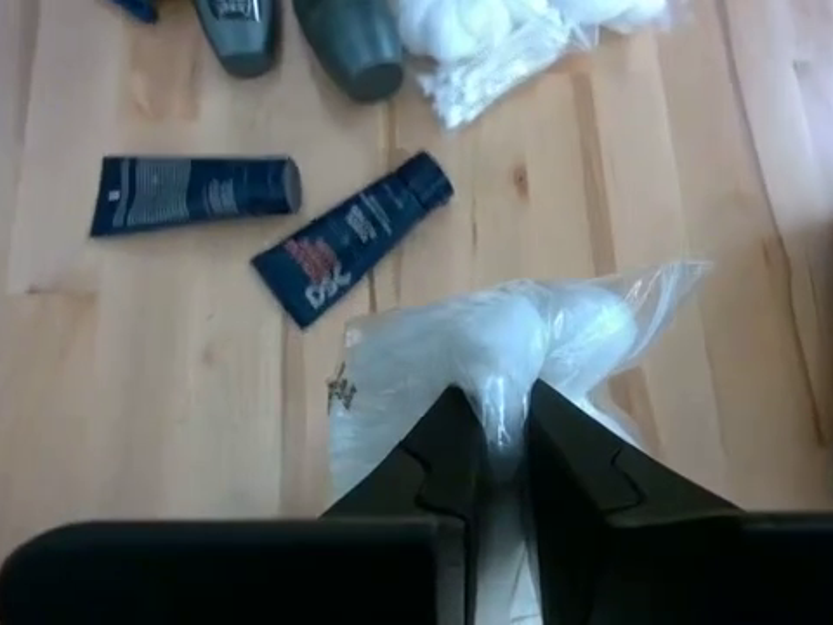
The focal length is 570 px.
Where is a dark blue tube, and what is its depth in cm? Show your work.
Position in the image: (309, 269)
Edge pixels: (275, 296), (441, 172)
Apparent size = sqrt((441 - 275)**2 + (296 - 172)**2) = 207 px
Actual size ~ 10.2 cm
Depth = focal length * actual size / apparent size = 570 * 10.2 / 207 = 28.1 cm
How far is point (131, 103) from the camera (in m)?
0.30
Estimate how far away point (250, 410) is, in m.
0.27
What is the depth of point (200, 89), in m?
0.30
